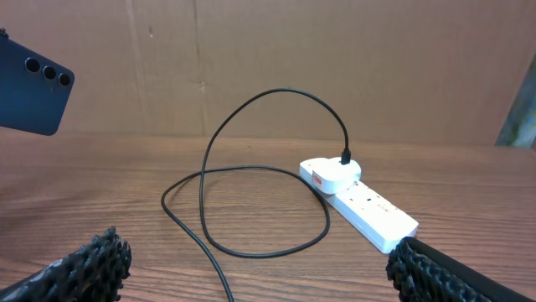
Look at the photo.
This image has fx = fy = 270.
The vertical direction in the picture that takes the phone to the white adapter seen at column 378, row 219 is down.
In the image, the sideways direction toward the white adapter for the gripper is right.
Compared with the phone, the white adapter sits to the right in the photo.
